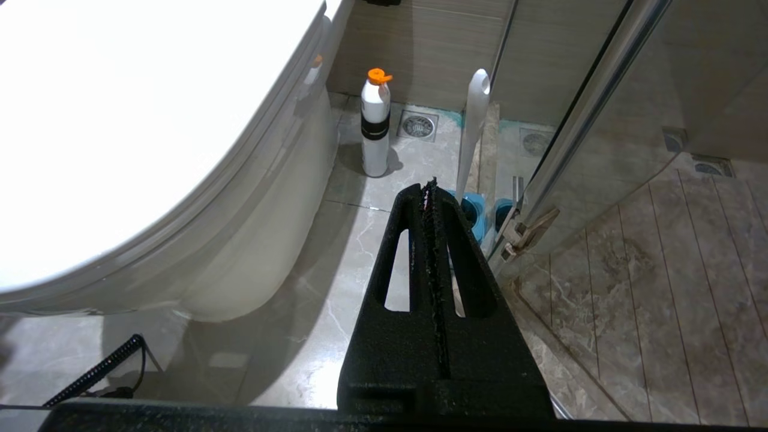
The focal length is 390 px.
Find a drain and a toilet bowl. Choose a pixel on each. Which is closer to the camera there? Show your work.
Drain: at (417, 125), depth ≈ 98.7 cm
Toilet bowl: at (169, 143), depth ≈ 37.1 cm
Compare the depths: 37.1 < 98.7
Closer to the camera: toilet bowl
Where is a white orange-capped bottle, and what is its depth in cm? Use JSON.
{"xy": [374, 95], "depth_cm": 71.1}
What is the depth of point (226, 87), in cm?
41.4
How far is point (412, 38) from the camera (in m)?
0.874
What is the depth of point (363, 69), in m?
0.963
